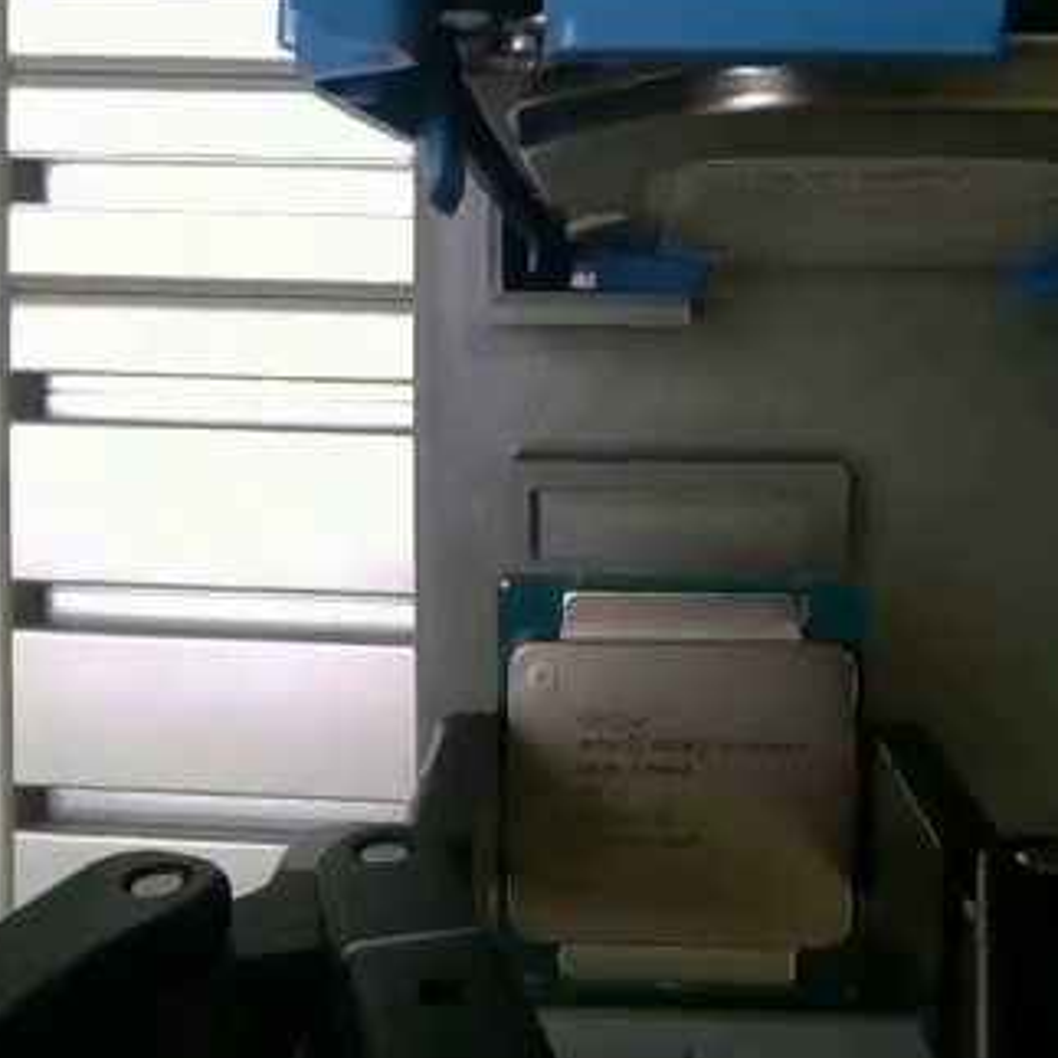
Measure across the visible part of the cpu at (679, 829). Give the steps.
True size: about 4.6 cm
Edges: (673, 997), (688, 591)
Apparent size = sqrt((688 - 673)^2 + (997 - 591)^2) = 406 px
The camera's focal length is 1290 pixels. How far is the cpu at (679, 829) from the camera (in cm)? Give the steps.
Depth = focal length * true size / apparent size = 1290 * 4.6 / 406 = 14.6 cm
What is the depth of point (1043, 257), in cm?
20.6
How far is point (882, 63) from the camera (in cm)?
7.3
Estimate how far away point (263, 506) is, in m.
0.240
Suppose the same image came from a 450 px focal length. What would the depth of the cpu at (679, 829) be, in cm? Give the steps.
Depth = focal length * true size / apparent size = 450 * 4.6 / 406 = 5.1 cm
